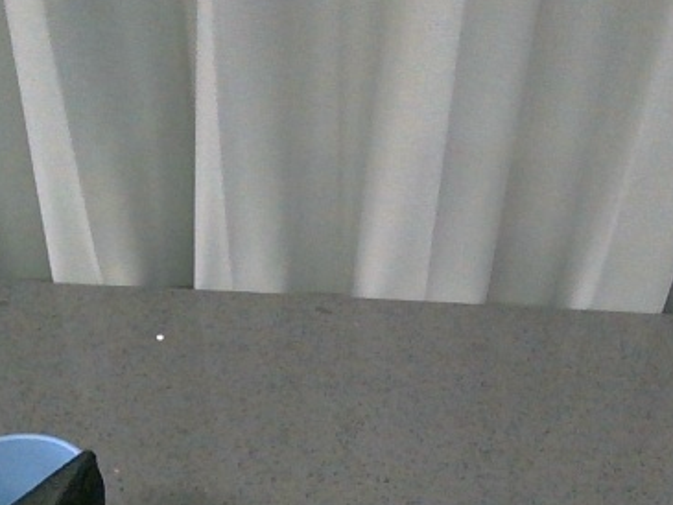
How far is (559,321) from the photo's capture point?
0.674 metres

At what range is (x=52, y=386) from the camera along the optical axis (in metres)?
0.549

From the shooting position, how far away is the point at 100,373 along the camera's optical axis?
1.859 ft

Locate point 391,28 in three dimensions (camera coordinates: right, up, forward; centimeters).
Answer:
(4.2, 17.1, 58.5)

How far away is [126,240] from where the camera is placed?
685 mm

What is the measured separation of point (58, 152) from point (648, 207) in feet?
1.625

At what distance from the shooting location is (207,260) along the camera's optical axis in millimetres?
684

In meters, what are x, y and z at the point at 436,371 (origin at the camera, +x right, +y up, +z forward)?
(0.080, -0.096, 0.588)

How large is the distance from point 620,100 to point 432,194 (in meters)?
0.166

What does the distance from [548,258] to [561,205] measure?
5.6 cm

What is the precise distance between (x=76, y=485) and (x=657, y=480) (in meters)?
0.479

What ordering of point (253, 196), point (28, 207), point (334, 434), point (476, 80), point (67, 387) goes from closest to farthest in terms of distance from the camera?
1. point (334, 434)
2. point (67, 387)
3. point (476, 80)
4. point (253, 196)
5. point (28, 207)

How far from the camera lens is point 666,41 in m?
0.554

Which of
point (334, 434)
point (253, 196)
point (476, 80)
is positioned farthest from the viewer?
point (253, 196)

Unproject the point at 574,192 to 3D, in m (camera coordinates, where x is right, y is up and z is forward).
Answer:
(0.207, 0.051, 0.650)

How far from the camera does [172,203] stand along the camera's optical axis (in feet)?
2.281

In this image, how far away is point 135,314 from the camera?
65.4 centimetres

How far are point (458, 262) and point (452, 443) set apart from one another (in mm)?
212

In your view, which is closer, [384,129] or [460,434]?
[460,434]

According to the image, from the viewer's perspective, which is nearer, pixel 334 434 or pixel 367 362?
pixel 334 434

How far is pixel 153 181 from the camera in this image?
67.9 cm

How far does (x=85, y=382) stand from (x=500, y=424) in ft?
1.030

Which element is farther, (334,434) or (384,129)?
(384,129)
